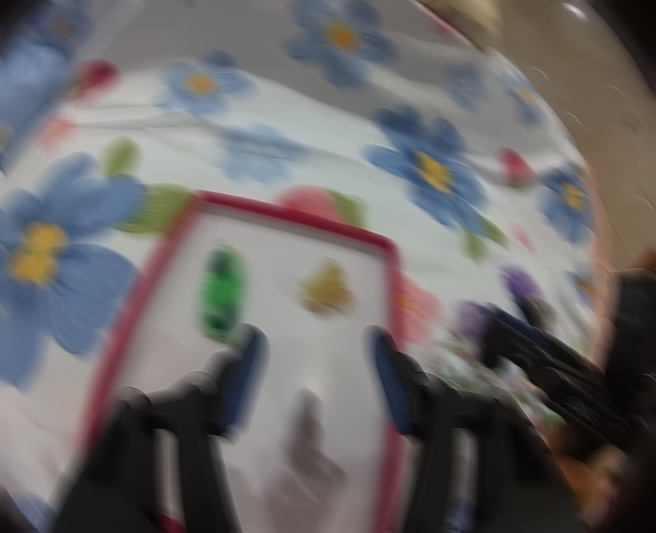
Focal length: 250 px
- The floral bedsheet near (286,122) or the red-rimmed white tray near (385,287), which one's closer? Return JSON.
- {"value": "red-rimmed white tray"}
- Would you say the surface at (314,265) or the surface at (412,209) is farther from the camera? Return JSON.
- {"value": "surface at (412,209)"}
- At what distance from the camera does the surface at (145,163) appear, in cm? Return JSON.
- {"value_cm": 24.1}
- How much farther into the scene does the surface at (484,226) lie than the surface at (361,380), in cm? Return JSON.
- {"value_cm": 21.6}
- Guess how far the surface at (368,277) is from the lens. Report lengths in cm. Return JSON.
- {"value_cm": 25.9}
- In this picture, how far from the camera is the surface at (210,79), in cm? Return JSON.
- {"value_cm": 28.3}
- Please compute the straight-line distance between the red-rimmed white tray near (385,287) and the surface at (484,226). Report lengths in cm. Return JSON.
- {"value_cm": 31.8}
